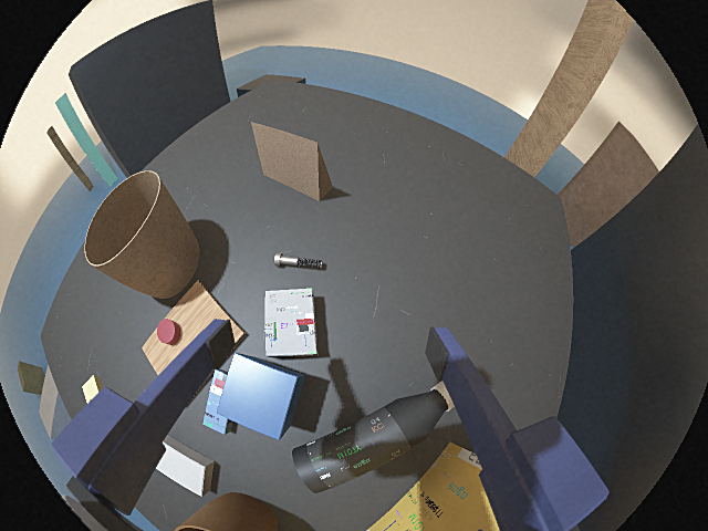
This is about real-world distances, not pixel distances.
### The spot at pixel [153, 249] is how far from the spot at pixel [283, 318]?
14.8 centimetres

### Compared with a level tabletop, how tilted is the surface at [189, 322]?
0°

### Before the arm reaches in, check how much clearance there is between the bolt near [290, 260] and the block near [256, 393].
10.4 centimetres

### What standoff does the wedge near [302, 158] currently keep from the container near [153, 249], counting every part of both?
13.3 centimetres

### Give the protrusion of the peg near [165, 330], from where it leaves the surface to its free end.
1.2 centimetres

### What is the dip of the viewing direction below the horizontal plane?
64°

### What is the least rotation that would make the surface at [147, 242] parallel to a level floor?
89°

